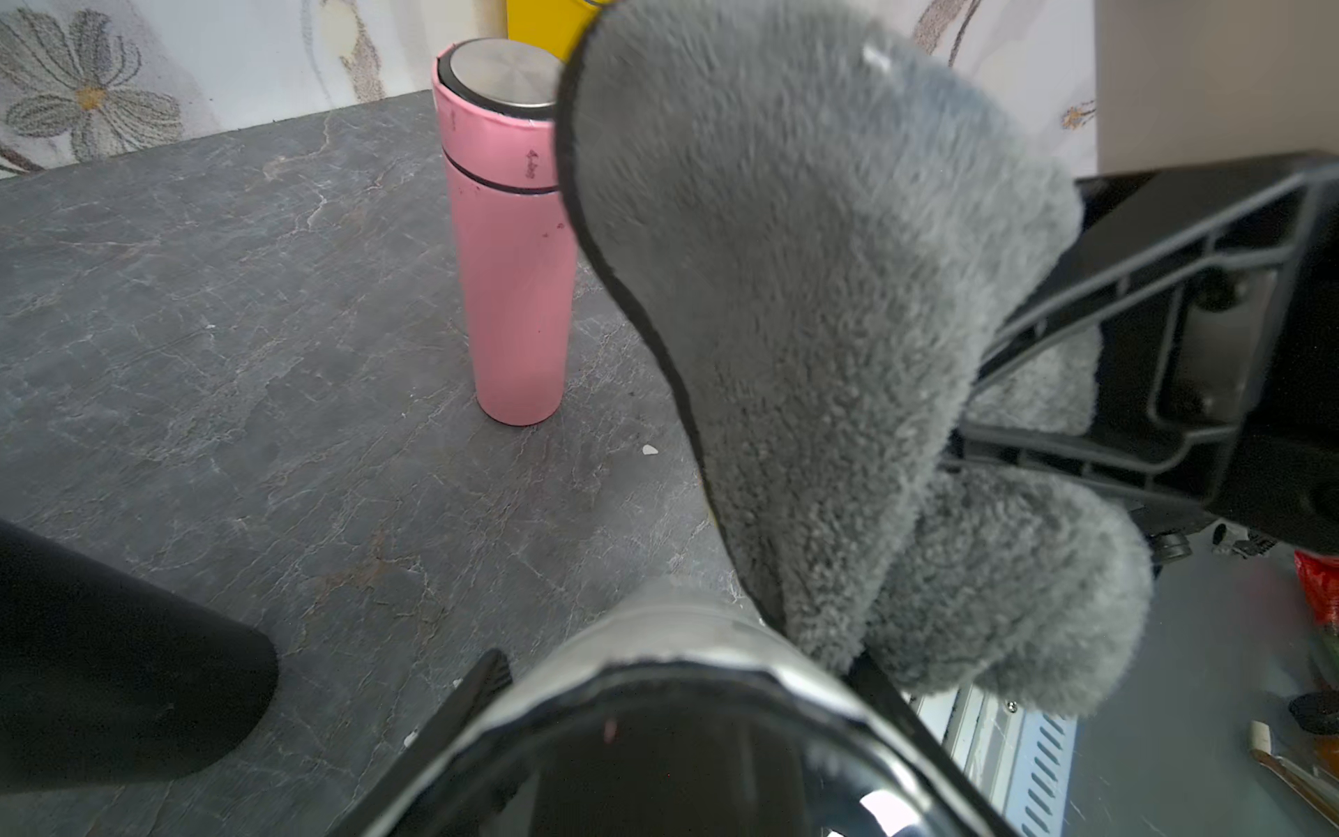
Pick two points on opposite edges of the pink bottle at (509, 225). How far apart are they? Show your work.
Actual size ≈ 21.6 cm
Edge pixels: (494, 38), (526, 424)
Apparent size = sqrt((526 - 494)^2 + (424 - 38)^2) = 387 px
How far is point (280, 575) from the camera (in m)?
0.265
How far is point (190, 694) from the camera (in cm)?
18.5
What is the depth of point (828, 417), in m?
0.071
